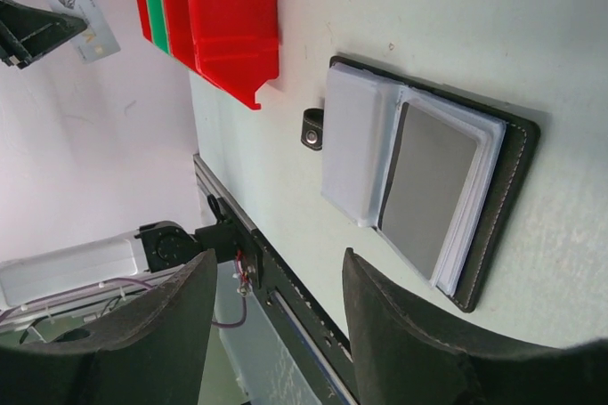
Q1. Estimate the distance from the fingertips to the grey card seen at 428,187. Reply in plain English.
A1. Measured at the fingertips, my distance to the grey card seen at 428,187 is 9.7 cm.

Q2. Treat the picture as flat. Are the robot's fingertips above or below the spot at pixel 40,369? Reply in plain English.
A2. In the picture, the robot's fingertips are above the spot at pixel 40,369.

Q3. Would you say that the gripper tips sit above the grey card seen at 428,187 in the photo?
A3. No.

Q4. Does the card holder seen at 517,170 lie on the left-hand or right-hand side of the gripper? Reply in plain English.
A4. From the hand's current position, the card holder seen at 517,170 is to the right.

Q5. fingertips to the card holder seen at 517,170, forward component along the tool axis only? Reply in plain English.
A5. In the pointing direction, the distance still to close between the jaws and the card holder seen at 517,170 is 3.2 cm.

